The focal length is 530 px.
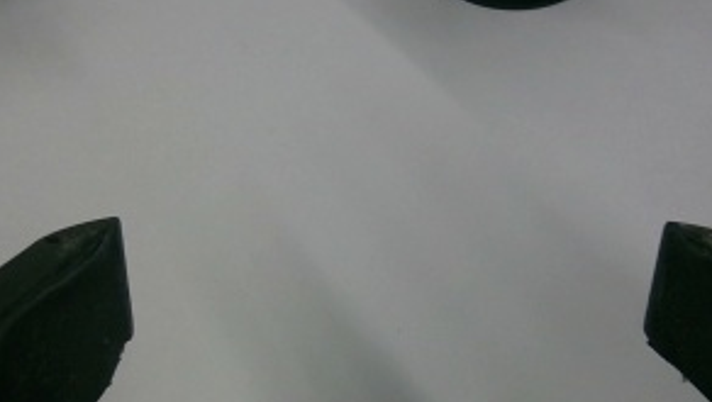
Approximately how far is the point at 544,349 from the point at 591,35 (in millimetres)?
144

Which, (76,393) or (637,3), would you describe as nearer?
(76,393)

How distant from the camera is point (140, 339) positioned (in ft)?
0.594

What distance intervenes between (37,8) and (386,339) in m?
0.265

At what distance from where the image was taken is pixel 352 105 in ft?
0.745

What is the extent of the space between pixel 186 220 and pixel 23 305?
14.7 centimetres

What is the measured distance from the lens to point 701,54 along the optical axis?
223 millimetres

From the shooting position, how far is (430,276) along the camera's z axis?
7.23 inches

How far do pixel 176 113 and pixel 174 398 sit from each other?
4.89 inches

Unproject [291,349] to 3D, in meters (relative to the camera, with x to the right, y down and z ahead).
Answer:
(-0.021, 0.049, 0.175)

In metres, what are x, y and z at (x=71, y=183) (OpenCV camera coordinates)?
(-0.120, -0.007, 0.219)

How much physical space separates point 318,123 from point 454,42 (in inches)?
2.91

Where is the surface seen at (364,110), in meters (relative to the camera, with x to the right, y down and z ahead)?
(0.003, -0.038, 0.225)

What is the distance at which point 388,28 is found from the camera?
250 millimetres

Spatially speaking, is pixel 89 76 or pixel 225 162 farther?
pixel 89 76

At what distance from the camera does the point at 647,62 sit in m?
0.224

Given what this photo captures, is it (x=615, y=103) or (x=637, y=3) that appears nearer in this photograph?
(x=615, y=103)

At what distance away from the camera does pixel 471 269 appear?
184mm

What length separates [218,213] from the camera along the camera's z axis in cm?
20.5

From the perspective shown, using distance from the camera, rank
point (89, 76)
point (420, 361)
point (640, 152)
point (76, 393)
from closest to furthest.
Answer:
point (76, 393) < point (420, 361) < point (640, 152) < point (89, 76)

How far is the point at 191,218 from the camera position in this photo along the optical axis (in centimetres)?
20.5

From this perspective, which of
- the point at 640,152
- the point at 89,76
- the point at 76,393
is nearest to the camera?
the point at 76,393

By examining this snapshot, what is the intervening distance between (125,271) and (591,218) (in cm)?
16.0
